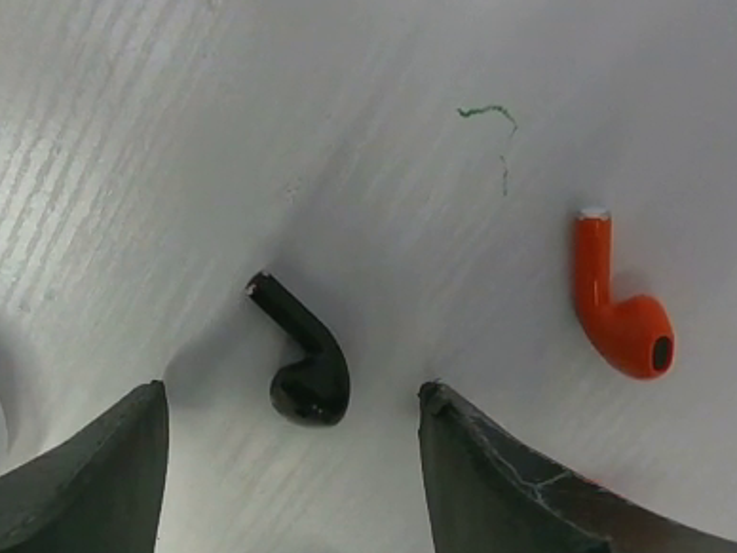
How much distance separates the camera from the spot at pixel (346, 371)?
14.6 centimetres.
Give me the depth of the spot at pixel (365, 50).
13.3 centimetres.
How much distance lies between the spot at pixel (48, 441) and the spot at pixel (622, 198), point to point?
12.6 centimetres.
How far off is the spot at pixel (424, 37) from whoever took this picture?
13.2 centimetres.
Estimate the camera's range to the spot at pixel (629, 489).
15.9 centimetres.
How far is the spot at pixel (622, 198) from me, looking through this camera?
14.1 centimetres.
